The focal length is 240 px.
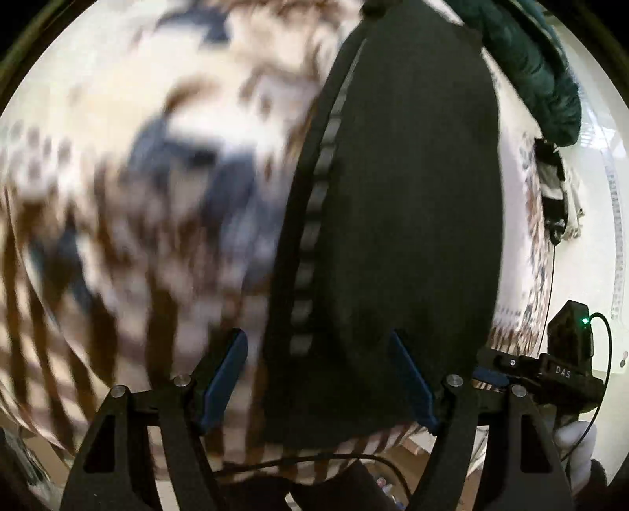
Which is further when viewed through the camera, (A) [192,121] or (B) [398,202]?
(B) [398,202]

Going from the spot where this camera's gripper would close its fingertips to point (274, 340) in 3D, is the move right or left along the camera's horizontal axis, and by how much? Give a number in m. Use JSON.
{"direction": "left", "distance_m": 0.022}

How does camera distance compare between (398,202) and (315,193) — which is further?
(398,202)

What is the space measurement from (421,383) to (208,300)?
9.6 cm

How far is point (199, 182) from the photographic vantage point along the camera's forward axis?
0.314 feet

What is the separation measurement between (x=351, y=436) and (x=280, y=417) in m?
0.07

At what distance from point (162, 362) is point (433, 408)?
4.60 inches

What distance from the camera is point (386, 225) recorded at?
14.6 centimetres

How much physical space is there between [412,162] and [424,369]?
14.0cm

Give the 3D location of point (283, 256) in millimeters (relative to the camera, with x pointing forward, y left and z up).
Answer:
(117, 17, 4)

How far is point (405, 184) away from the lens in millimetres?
151

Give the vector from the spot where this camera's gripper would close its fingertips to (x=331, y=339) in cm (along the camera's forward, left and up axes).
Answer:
(0.2, -0.8, -0.8)

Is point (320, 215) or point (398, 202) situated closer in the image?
point (320, 215)

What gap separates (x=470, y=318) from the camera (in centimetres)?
20.1

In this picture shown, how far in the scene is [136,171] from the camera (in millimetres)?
80

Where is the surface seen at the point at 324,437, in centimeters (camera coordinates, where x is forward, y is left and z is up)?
(13.8, -0.4, -12.2)

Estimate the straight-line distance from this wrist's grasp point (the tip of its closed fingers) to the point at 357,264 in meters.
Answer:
0.04

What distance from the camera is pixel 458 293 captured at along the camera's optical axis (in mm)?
187

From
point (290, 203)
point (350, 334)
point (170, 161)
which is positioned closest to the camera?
point (170, 161)

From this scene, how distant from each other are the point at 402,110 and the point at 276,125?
0.348 feet

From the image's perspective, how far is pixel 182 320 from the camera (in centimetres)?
9.5

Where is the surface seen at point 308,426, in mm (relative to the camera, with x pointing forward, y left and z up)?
(131, 6, -105)

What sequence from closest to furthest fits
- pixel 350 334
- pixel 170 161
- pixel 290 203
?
pixel 170 161 < pixel 290 203 < pixel 350 334

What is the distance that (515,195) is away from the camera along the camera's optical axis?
0.918 feet

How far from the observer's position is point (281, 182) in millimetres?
114

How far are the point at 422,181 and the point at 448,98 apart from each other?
132mm

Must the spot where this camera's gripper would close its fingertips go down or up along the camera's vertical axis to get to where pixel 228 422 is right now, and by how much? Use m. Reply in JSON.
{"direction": "down", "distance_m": 0.055}
